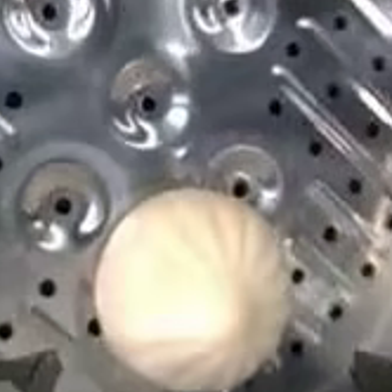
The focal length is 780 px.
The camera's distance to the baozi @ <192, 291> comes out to 27 cm.
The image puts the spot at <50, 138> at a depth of 29 cm.
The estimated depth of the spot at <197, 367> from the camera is 27 cm.
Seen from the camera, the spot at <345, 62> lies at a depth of 33 cm.
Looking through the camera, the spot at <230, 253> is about 28 cm away.
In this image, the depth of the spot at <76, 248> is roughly 30 cm.
